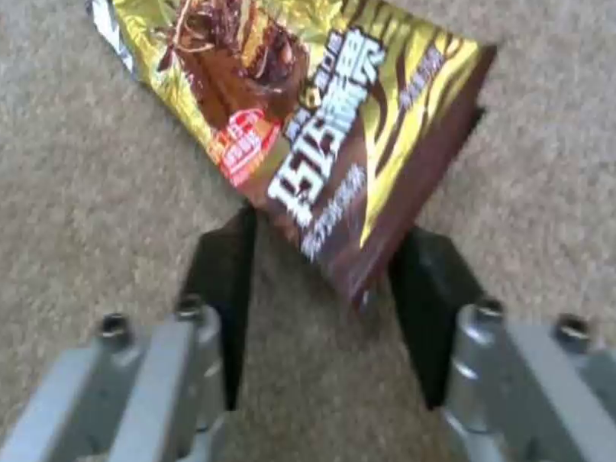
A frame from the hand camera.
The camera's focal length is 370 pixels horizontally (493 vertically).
The surface at (104, 185) is at a depth of 5.5 inches.
The distance from the camera to the surface at (215, 359) is 3.1 inches.
Of the surface at (142, 221) and the surface at (241, 221), the lower depth value goes to the surface at (241, 221).
Of the surface at (135, 192) and the surface at (249, 414), the lower depth value goes to the surface at (249, 414).
From the viewpoint of this photo, the surface at (405, 248) is 4.3 inches away.
The straight-line distance between the surface at (241, 221) and the surface at (249, 414) is 1.7 inches.
